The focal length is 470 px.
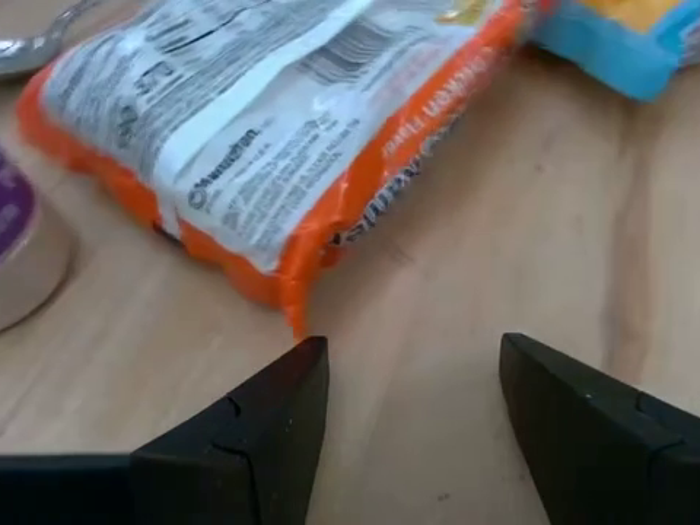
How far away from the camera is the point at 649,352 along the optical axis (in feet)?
0.361

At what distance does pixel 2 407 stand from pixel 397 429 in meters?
0.094

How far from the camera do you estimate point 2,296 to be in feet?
0.397

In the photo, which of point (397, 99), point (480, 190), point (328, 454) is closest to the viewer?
point (328, 454)

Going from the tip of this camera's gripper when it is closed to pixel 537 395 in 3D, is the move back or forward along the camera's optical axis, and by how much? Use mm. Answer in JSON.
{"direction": "back", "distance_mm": 23}

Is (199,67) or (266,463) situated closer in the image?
(266,463)

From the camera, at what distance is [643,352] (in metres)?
0.110

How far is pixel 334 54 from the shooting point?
13.2 centimetres

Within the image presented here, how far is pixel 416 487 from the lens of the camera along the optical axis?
9.7 centimetres

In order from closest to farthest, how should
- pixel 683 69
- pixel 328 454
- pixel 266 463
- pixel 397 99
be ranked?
pixel 266 463 < pixel 328 454 < pixel 397 99 < pixel 683 69

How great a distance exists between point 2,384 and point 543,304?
13.7cm

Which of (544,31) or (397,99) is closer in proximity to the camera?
(397,99)

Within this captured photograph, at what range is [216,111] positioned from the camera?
12.1 cm

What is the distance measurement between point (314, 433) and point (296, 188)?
0.054 metres

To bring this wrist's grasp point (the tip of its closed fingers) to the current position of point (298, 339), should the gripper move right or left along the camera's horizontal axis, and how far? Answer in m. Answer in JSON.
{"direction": "left", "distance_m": 0.027}

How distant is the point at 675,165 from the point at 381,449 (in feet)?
0.417

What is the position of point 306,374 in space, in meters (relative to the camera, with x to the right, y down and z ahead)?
(-0.008, 0.020, 0.084)

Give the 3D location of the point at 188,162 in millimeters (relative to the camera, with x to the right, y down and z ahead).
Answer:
(-39, -24, 115)

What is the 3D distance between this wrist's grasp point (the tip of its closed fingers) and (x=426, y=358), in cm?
0.7

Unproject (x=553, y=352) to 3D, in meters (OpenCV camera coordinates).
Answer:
(0.040, 0.018, 0.091)

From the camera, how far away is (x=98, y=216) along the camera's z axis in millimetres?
149

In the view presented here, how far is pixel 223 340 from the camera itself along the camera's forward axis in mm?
120

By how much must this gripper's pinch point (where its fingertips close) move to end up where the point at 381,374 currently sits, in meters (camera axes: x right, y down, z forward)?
(-0.007, 0.006, 0.003)

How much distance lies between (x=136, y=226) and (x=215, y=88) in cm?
5.0

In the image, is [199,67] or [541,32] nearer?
[199,67]

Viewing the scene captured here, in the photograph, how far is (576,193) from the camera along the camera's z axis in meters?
0.141

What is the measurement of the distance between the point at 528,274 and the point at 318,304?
0.057 m
